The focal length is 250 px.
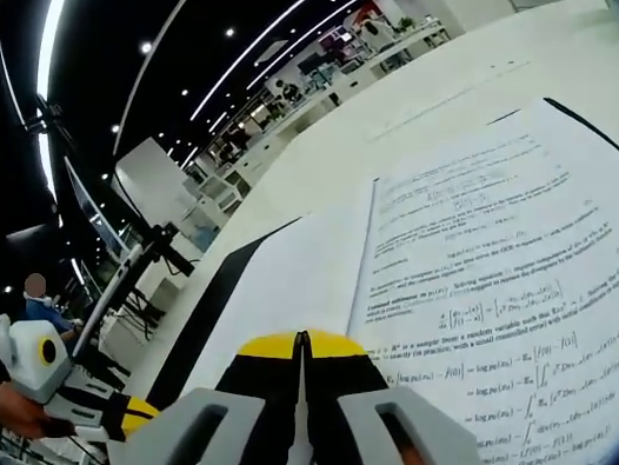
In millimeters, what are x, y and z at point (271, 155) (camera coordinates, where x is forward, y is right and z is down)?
(2534, -402, -812)

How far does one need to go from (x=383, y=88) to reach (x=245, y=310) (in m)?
0.659

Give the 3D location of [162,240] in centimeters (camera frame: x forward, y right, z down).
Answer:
(53.5, -35.8, 2.3)

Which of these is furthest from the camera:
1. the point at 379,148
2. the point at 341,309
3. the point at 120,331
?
the point at 120,331

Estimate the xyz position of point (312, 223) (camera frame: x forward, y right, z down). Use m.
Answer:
(0.266, 0.003, -0.010)

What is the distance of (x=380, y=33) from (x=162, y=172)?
459.2 centimetres

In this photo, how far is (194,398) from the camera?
0.053 metres

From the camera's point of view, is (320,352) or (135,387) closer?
(320,352)

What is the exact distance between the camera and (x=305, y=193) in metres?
0.367

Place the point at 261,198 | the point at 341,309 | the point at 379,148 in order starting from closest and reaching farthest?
the point at 341,309, the point at 379,148, the point at 261,198

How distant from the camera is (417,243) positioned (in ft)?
0.448

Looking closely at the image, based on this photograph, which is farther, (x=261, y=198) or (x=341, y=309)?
(x=261, y=198)

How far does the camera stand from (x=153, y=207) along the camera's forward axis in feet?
12.288

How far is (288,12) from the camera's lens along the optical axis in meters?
3.359

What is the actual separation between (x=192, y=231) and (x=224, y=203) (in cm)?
115.6

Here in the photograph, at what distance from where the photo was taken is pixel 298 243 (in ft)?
0.832

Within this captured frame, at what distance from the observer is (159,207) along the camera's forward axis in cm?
378.9

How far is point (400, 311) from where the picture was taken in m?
0.112

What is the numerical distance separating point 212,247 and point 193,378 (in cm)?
39.9

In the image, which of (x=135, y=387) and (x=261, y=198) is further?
(x=261, y=198)

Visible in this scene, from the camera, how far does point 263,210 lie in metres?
0.467

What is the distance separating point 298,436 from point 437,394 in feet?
0.218

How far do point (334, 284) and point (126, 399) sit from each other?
24.4 cm
